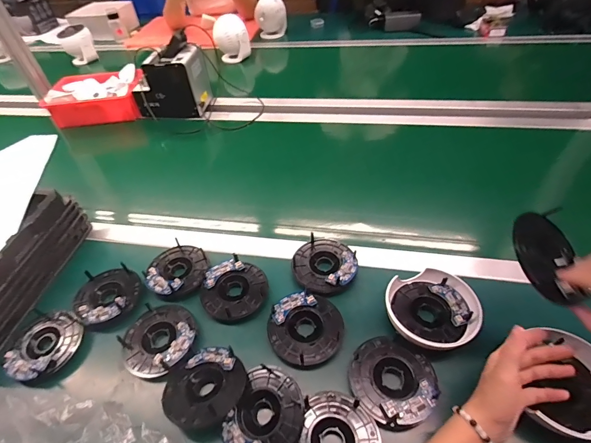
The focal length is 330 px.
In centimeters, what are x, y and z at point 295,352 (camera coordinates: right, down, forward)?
(0.0, 17.2, 42.9)

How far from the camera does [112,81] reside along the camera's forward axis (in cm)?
95.4

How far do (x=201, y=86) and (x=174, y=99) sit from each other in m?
0.09

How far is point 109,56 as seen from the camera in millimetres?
1381

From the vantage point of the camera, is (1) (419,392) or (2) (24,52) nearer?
(1) (419,392)

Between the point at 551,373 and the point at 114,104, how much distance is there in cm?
106.5

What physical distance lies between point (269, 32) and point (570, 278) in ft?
4.33

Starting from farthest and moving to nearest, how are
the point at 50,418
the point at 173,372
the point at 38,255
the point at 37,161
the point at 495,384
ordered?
the point at 37,161, the point at 38,255, the point at 173,372, the point at 50,418, the point at 495,384

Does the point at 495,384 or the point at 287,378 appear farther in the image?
the point at 287,378

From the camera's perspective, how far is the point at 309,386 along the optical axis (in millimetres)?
413

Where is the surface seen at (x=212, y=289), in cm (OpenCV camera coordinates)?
(-12.8, 10.5, 50.6)

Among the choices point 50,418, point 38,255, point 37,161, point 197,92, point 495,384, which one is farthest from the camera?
point 197,92

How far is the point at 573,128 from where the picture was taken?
858 millimetres

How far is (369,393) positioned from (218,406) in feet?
0.59

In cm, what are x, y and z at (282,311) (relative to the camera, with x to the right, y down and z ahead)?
(-1.9, 12.8, 46.5)

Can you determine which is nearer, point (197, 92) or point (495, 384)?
point (495, 384)

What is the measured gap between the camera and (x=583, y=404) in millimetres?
380

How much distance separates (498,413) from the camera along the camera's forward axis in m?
0.31

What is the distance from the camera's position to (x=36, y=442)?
0.32 m

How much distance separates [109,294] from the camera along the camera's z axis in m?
0.51

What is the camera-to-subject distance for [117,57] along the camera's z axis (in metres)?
1.41

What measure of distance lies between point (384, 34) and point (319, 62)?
14.79 inches

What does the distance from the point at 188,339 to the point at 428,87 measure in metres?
1.52
